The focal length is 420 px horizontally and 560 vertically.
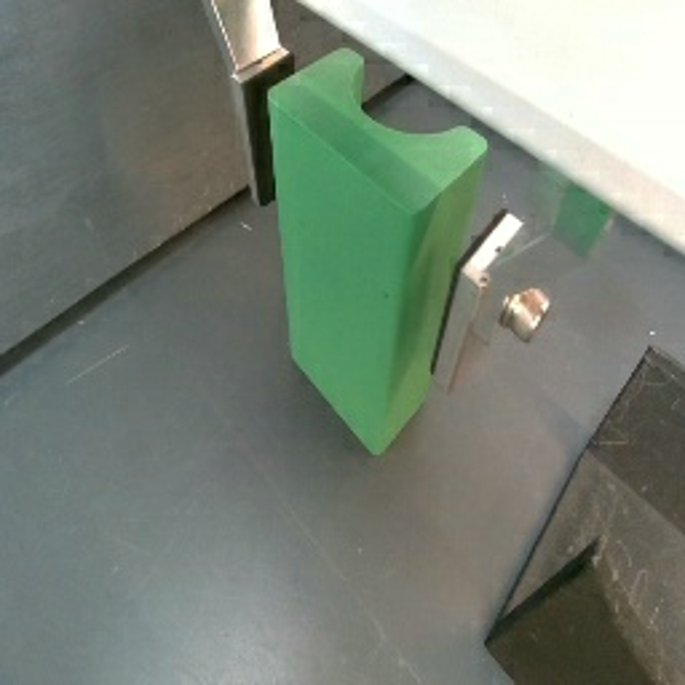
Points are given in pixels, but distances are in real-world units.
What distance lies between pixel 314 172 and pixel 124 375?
0.425ft

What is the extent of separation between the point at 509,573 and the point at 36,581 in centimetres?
17.9

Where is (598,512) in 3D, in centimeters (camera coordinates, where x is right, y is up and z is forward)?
(10.4, -5.0, 16.3)

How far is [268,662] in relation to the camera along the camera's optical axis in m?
0.144

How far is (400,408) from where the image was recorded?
0.553ft

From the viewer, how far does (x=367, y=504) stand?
171mm

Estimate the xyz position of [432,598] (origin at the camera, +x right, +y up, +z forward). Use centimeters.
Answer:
(3.6, -7.1, 15.4)

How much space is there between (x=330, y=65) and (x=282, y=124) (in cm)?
2.5

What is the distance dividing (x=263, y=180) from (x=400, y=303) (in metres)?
0.065

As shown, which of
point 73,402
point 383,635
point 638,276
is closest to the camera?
point 383,635

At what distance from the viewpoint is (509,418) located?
190 millimetres

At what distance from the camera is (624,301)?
0.736 feet

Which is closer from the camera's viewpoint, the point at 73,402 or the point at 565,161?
the point at 565,161

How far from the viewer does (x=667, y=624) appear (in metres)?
0.145

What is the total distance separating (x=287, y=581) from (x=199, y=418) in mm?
68

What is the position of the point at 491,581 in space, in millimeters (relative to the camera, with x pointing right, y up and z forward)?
(59, -68, 157)

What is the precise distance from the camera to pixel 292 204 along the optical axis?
0.142m

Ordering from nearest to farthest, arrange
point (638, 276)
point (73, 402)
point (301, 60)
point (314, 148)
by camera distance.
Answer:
point (314, 148)
point (73, 402)
point (638, 276)
point (301, 60)

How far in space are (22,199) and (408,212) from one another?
0.625ft

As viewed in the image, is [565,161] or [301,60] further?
[301,60]

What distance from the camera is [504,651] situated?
5.39 inches

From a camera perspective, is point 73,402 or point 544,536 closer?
point 544,536

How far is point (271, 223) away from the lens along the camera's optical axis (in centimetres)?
24.9
